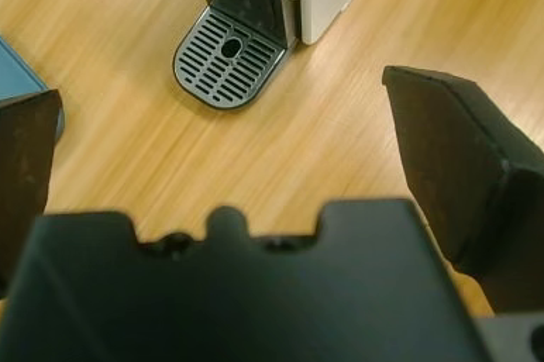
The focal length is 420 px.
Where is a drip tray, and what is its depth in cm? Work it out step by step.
Pixel: (226, 61)
Edge pixels: (185, 39), (263, 85)
Size in pixels = √((263 − 185)² + (85 − 39)²) = 91 px
Real size ≈ 8.1 cm
Depth = focal length × real size ÷ size in pixels = 420 × 8.1 ÷ 91 = 37.4 cm
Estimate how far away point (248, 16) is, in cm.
33.5
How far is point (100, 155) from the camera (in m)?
0.38
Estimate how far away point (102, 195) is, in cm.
37.5
